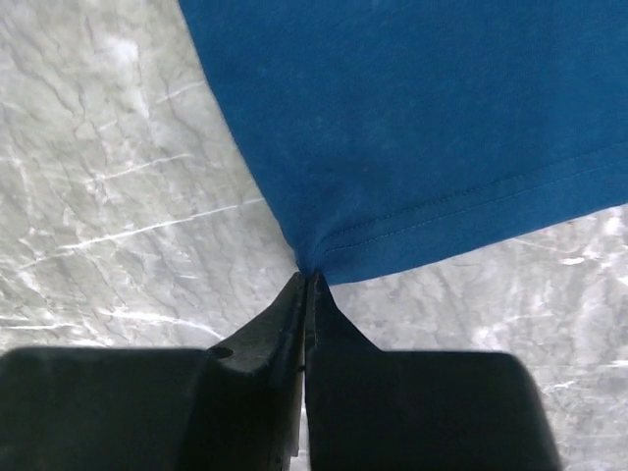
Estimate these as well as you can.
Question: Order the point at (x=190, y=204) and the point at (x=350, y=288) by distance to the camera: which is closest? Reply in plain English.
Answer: Comparing how far the point at (x=190, y=204) and the point at (x=350, y=288) are from the camera, the nearer is the point at (x=190, y=204).

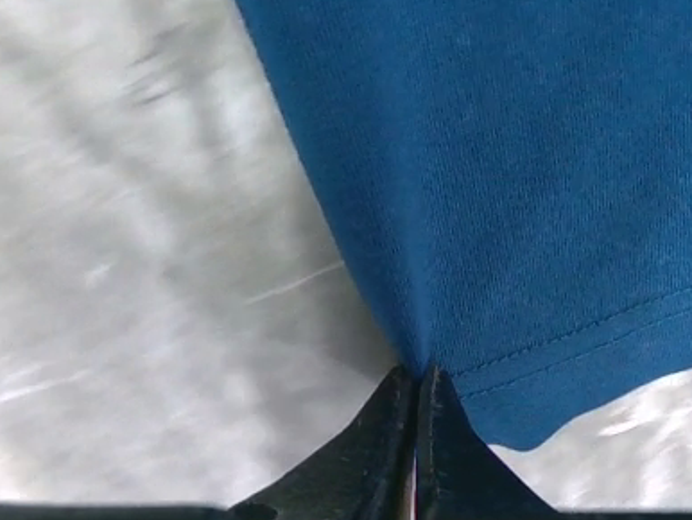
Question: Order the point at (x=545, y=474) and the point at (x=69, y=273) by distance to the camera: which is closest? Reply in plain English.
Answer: Comparing how far the point at (x=545, y=474) and the point at (x=69, y=273) are from the camera, the nearer is the point at (x=69, y=273).

